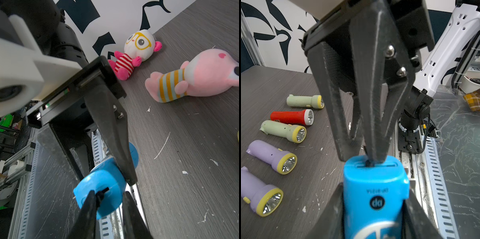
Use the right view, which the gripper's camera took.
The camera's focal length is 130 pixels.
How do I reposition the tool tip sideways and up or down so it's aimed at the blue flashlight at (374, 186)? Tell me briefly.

Move the gripper 0.2 cm right and 2.8 cm up.

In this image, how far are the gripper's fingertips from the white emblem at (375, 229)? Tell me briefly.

I'd put it at 2.7 cm.

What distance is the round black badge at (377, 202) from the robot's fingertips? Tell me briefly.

It's 2.9 cm.

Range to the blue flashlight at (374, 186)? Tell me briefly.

Roughly 6.7 cm.

